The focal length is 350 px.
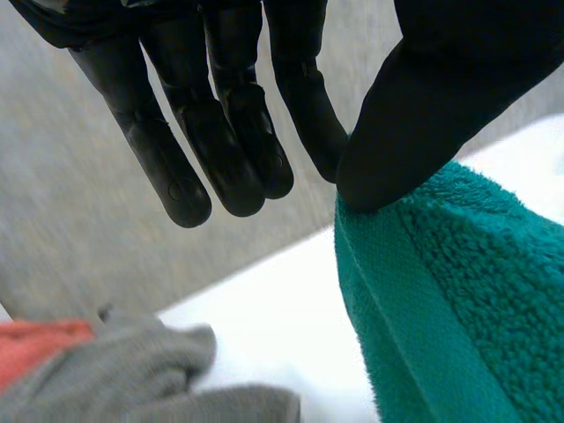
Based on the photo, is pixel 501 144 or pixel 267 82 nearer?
pixel 267 82

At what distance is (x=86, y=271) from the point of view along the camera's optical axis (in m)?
0.608

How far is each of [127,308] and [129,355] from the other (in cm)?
33.7

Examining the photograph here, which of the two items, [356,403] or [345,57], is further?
[345,57]

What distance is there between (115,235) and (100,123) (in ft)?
0.634

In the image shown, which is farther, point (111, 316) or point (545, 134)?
point (545, 134)

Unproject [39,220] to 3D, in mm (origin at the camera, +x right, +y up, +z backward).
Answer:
(-408, -10, -574)

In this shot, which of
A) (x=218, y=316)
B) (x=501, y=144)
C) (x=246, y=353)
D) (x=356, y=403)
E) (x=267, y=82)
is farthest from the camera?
(x=501, y=144)

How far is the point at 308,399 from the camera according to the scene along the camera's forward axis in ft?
1.047

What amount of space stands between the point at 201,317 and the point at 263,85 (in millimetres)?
427

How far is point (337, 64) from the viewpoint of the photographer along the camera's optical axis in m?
0.674

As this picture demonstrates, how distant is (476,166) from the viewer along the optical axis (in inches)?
28.11

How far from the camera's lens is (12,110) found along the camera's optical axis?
53.7cm

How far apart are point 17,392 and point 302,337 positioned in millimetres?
295

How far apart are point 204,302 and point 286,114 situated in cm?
38.3

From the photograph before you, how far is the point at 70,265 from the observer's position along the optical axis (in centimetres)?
59.9

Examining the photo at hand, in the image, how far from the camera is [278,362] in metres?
0.383

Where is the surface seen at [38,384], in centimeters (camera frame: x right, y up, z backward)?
(-24.4, -17.0, -34.2)

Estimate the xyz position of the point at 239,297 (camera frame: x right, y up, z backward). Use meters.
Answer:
(-0.073, -0.139, -0.580)

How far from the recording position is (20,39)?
0.524m

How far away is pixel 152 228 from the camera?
24.72 inches

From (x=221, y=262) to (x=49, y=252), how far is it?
294mm

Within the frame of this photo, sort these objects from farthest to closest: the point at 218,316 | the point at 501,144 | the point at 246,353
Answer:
the point at 501,144 → the point at 218,316 → the point at 246,353
